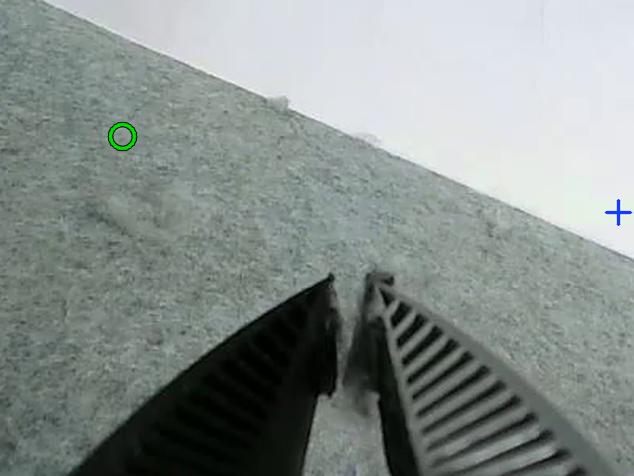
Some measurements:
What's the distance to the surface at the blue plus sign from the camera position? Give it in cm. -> 48.3 cm.
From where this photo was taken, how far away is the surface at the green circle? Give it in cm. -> 37.0 cm.
